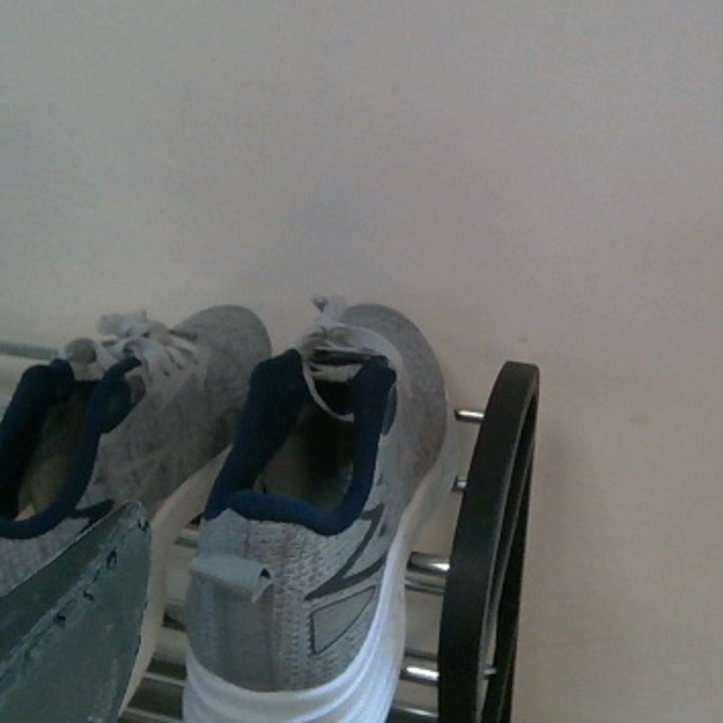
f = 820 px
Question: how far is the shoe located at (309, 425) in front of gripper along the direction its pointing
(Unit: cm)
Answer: I'd say 22.3 cm.

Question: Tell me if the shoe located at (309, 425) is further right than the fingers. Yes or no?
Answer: no

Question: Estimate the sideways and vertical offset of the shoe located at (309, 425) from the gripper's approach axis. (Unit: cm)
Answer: Move 5.9 cm left and 14.3 cm down.

